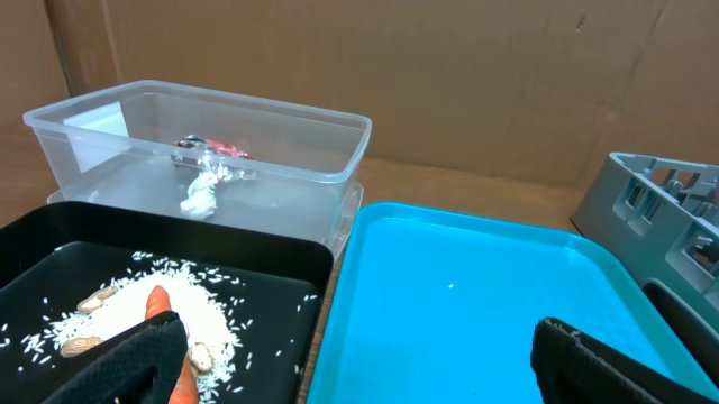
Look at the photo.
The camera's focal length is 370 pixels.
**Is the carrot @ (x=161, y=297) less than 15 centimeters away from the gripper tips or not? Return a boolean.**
False

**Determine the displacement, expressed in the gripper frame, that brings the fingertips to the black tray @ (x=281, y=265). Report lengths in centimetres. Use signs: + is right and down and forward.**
(-7.4, 12.8, 20.8)

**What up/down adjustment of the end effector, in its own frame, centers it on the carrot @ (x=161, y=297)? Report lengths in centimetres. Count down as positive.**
11.1

